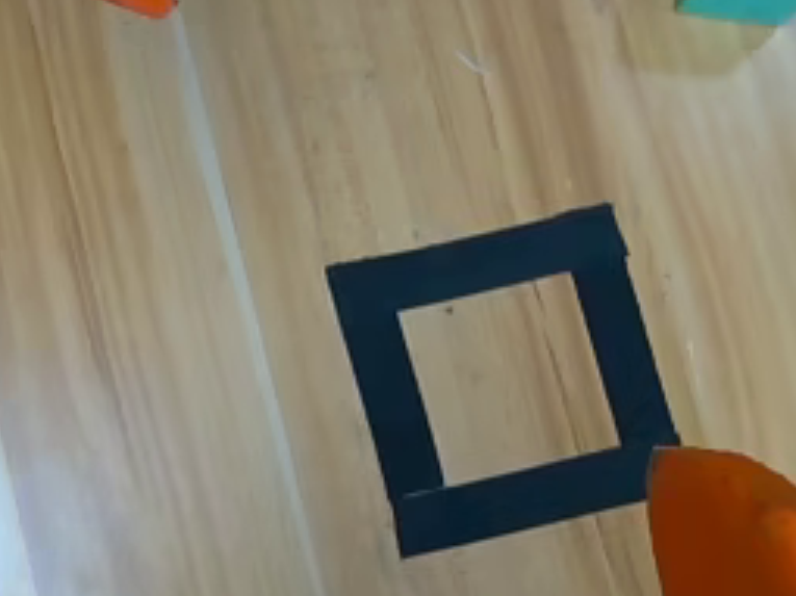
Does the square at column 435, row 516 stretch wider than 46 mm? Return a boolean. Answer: True
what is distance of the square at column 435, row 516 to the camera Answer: 410 mm
